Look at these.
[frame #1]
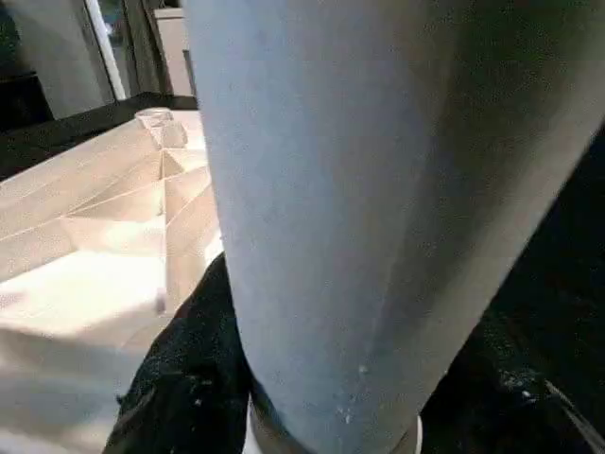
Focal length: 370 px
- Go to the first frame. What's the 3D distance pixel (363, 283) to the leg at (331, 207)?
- About 1.3 cm.
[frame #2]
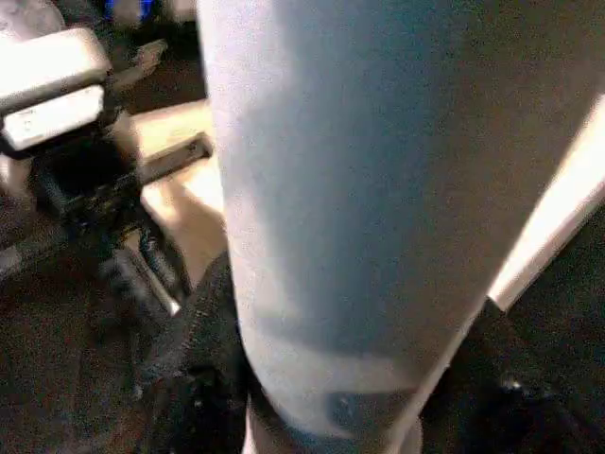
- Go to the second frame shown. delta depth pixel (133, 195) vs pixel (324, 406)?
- About 14.0 cm.
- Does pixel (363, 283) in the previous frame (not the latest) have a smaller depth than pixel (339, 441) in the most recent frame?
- Yes.
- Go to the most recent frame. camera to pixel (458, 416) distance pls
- About 7.3 cm.
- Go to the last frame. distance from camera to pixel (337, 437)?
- About 7.9 cm.
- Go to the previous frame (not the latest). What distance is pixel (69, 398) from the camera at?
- About 23.9 cm.
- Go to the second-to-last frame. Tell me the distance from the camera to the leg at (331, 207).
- About 4.5 cm.
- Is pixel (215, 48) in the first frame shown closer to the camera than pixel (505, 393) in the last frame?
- Yes.
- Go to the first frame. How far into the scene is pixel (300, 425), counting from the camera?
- About 7.8 cm.
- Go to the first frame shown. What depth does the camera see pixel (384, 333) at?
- About 5.7 cm.
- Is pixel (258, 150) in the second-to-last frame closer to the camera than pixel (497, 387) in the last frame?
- Yes.
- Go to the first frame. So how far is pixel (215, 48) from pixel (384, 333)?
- About 4.6 cm.
